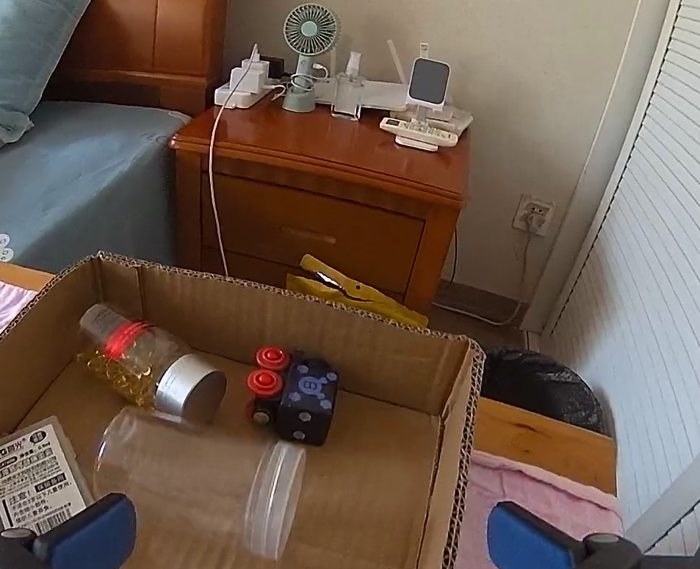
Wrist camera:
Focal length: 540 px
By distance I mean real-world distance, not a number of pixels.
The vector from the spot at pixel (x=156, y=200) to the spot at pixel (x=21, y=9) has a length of 486 mm.
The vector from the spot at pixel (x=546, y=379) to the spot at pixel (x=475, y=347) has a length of 657 mm.
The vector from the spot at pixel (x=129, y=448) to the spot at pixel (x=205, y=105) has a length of 854 mm.
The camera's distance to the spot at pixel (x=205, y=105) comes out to 996 mm.
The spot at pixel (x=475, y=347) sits 301 mm from the camera.
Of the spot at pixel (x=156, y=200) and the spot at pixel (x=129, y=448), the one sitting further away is the spot at pixel (x=156, y=200).
